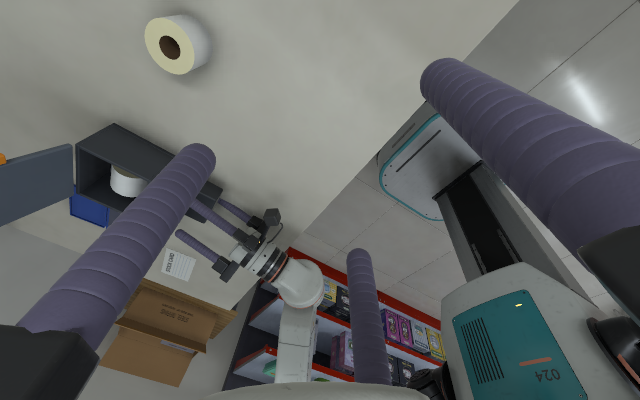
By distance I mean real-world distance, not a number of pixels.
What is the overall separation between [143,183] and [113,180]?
0.04 metres

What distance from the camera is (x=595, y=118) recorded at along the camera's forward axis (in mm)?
1173

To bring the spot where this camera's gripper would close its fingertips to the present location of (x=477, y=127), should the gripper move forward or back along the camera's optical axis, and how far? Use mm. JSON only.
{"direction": "back", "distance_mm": 77}

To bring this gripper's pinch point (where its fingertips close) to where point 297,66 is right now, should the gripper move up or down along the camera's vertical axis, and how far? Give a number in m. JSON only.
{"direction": "up", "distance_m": 0.166}

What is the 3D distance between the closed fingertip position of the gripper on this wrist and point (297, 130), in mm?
283

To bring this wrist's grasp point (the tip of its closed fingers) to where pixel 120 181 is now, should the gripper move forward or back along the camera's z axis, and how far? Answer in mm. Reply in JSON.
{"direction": "forward", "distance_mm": 281}

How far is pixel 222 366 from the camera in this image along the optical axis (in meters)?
1.76

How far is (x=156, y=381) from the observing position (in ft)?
4.77

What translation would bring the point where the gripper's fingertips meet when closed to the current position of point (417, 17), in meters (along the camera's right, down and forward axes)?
(0.108, -0.198, 0.157)

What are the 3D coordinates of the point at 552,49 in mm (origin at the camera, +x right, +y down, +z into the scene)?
(935, -605, 1028)

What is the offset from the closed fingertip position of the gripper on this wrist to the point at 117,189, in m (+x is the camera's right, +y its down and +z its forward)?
(-0.349, -0.004, 0.294)

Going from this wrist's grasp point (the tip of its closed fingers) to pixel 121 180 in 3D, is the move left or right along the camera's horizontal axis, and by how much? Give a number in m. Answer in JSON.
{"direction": "left", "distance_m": 0.331}

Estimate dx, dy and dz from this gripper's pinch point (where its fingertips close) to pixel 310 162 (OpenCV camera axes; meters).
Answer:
(-0.021, -0.050, 0.298)

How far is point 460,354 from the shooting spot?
59.2cm

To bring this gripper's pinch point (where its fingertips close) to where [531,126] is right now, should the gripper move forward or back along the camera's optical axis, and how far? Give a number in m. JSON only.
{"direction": "back", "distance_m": 0.090}

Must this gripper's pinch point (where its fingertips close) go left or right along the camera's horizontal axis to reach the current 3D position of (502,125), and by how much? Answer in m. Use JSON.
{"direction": "right", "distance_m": 0.035}

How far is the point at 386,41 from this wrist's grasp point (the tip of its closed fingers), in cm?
26.4

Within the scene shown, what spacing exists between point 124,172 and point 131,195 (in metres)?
0.05

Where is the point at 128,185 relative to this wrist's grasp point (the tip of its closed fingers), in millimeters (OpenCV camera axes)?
(-325, -10, 288)

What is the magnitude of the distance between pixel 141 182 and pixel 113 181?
0.04m
